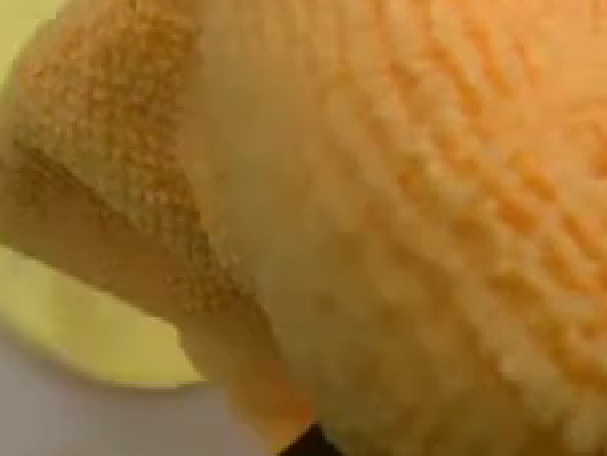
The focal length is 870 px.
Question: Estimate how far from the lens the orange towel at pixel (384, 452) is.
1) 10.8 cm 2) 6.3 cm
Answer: 2) 6.3 cm

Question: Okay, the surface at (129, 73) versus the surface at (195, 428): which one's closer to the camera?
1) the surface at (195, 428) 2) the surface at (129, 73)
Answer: 2) the surface at (129, 73)

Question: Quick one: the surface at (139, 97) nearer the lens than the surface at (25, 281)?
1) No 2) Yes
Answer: 2) Yes

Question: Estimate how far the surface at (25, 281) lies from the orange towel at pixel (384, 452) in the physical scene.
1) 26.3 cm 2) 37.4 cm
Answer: 1) 26.3 cm

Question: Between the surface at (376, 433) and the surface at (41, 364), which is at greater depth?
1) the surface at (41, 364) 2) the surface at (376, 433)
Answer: 1) the surface at (41, 364)

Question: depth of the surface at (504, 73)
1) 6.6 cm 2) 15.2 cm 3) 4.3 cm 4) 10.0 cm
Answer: 1) 6.6 cm

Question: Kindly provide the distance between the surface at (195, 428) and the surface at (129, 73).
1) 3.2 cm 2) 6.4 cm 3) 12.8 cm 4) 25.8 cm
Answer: 4) 25.8 cm

